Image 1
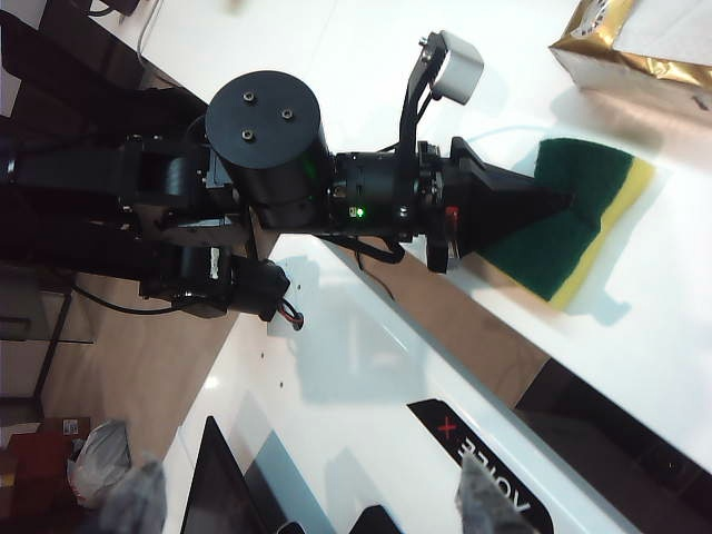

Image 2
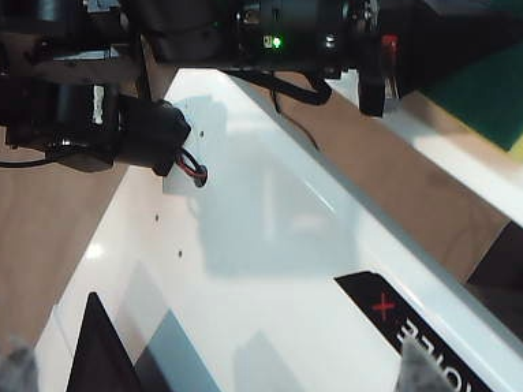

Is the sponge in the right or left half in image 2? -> right
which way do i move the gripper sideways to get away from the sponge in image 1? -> left
